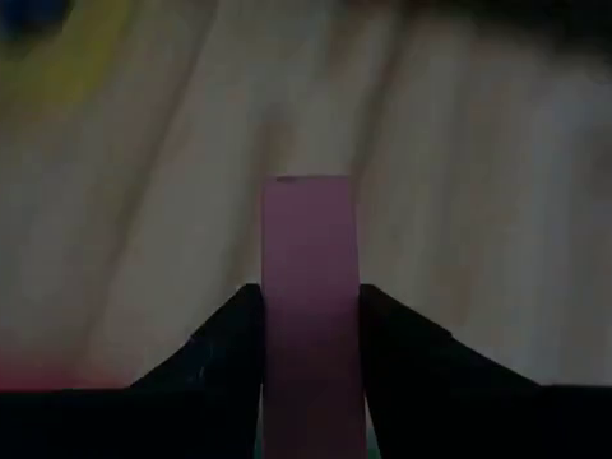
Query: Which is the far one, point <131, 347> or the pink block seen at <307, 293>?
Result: Point <131, 347>.
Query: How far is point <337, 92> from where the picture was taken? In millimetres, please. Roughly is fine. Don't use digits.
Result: Three hundred thirty-five millimetres.
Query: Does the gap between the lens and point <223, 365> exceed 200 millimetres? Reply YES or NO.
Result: NO.
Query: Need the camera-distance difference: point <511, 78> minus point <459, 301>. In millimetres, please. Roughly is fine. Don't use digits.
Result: Sixty-eight millimetres.
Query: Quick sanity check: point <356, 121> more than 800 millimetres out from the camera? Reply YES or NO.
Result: NO.
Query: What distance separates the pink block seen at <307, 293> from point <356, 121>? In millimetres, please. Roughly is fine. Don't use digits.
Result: Two hundred fifty-four millimetres.
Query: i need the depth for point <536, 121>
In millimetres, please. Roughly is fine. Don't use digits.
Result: Three hundred fifty-seven millimetres.
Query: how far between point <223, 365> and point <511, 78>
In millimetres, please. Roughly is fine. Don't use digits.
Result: Three hundred eighty-seven millimetres.
